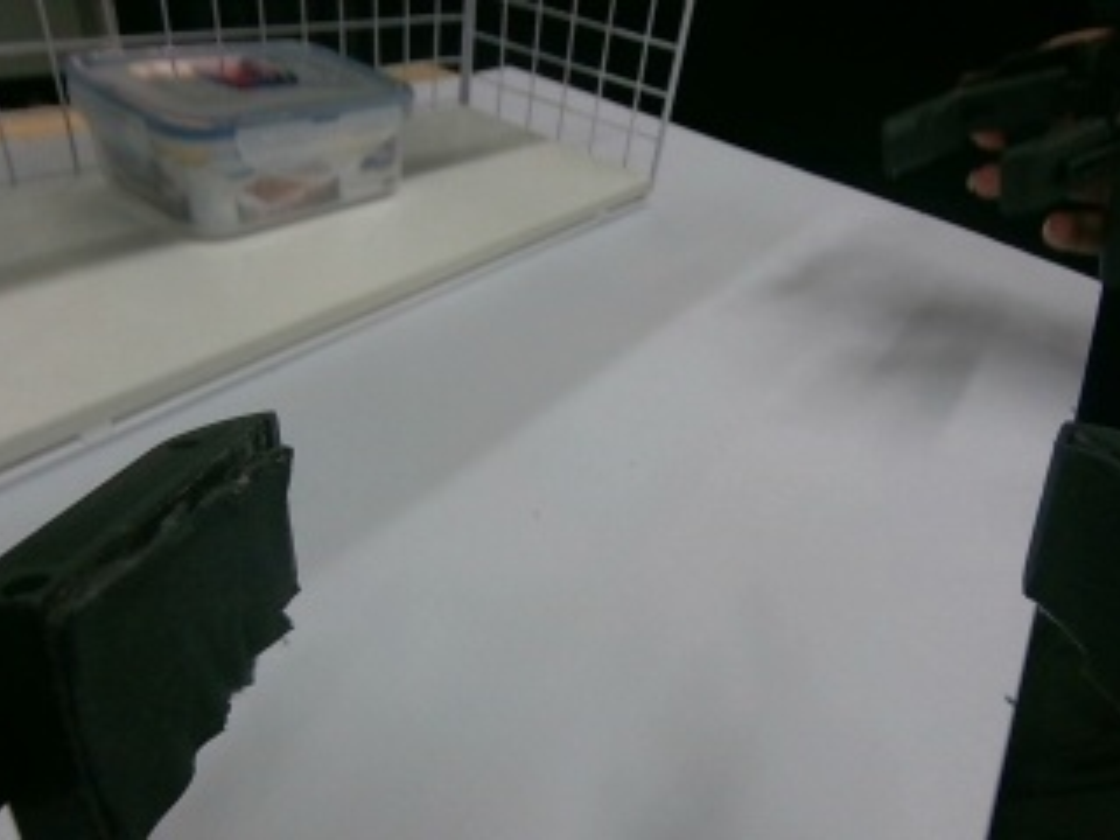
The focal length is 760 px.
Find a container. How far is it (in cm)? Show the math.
Position in the image: (246, 131)
Edges: (99, 147), (396, 130)
Size in pixels = sqrt((396 - 99)^2 + (147 - 130)^2) = 297 px
Physical size: about 12.1 cm
Depth = focal length * physical size / size in pixels = 760 * 12.1 / 297 = 31.0 cm
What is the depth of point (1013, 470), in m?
0.304
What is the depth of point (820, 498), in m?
0.269
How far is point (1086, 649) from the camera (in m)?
0.083
